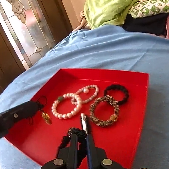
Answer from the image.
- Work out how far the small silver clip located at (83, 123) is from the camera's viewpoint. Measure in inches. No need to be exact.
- 8 inches.
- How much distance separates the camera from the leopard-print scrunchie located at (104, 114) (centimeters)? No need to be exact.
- 22 centimeters.
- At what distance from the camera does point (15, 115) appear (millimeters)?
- 125 millimeters.
